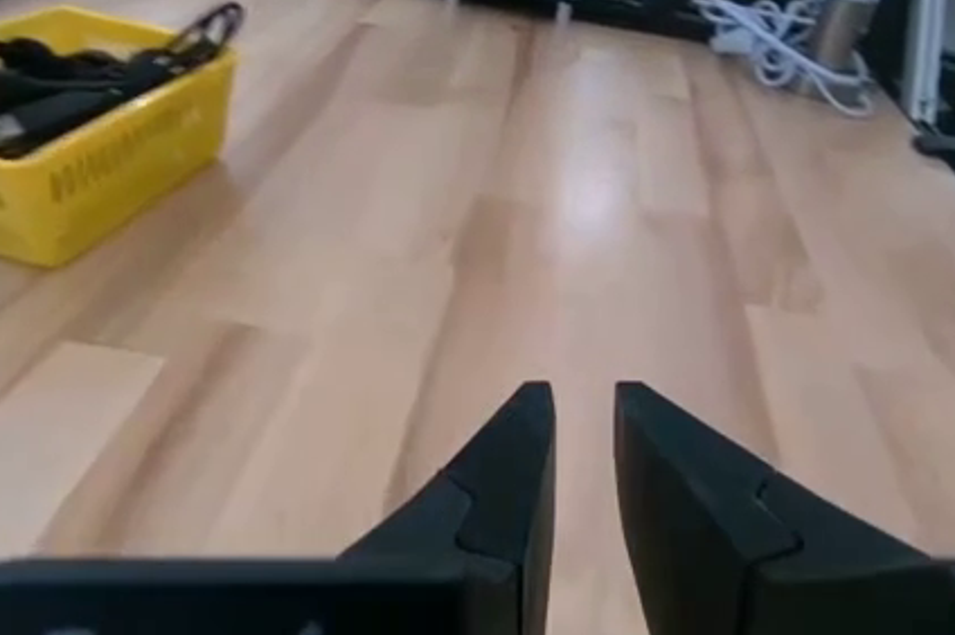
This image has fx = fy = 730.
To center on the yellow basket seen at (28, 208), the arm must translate left.
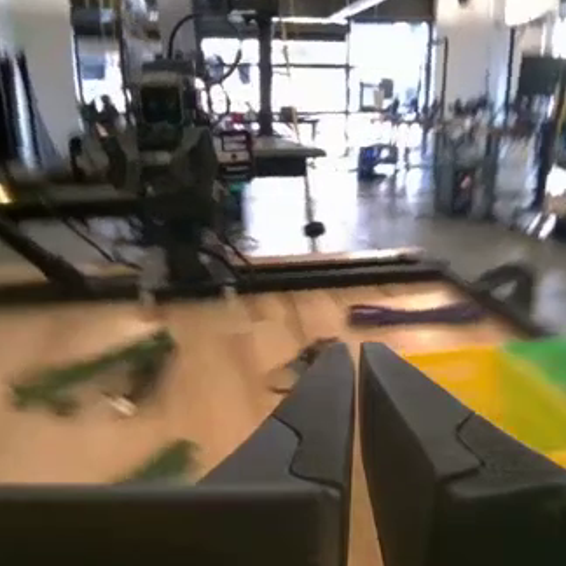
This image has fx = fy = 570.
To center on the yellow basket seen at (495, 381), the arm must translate right.
